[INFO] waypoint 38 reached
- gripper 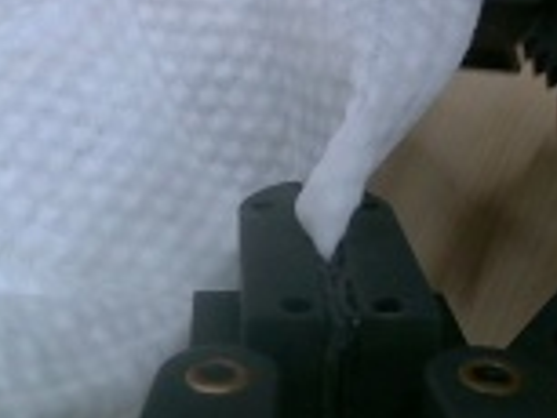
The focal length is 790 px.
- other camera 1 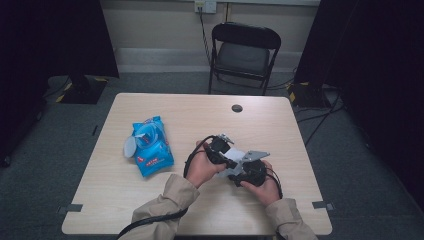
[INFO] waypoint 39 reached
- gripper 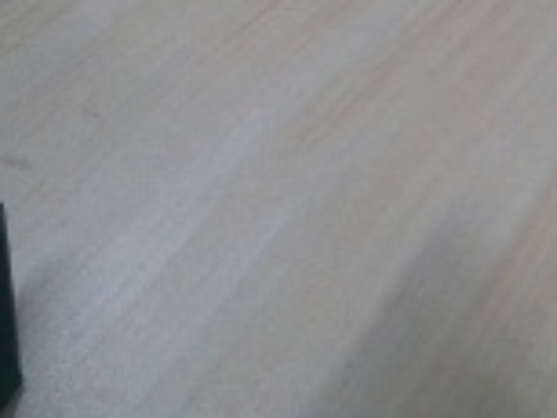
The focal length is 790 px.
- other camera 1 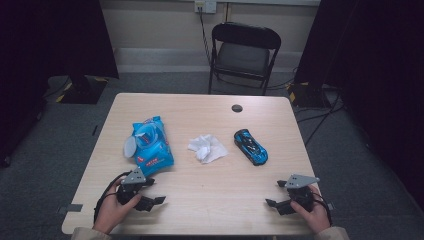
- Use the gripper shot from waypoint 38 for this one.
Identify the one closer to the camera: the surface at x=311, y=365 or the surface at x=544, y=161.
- The surface at x=311, y=365 and the surface at x=544, y=161 differ in depth, and the closer of them is the surface at x=311, y=365.
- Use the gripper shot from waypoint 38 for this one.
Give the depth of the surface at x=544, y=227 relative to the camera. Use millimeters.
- The estimated depth of the surface at x=544, y=227 from the camera is 204 millimeters.
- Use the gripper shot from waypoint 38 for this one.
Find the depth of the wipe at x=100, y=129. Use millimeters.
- The depth of the wipe at x=100, y=129 is 109 millimeters.
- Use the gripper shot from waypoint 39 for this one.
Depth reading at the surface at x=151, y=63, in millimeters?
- The range from the camera to the surface at x=151, y=63 is 132 millimeters.
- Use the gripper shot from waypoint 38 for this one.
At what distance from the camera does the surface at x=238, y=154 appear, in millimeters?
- Looking through the camera, the surface at x=238, y=154 is about 116 millimeters away.
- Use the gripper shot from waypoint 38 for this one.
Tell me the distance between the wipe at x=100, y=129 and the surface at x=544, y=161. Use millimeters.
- A straight line from the wipe at x=100, y=129 to the surface at x=544, y=161 would be 140 millimeters long.
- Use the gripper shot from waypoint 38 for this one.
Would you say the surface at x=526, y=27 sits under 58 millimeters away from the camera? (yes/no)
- No
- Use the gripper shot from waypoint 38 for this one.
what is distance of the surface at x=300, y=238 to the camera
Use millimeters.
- Relative to the camera, the surface at x=300, y=238 sits at a depth of 93 millimeters.
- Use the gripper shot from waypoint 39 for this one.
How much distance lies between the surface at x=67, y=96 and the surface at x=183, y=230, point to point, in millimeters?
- Going straight from the surface at x=67, y=96 to the surface at x=183, y=230 covers 30 millimeters.
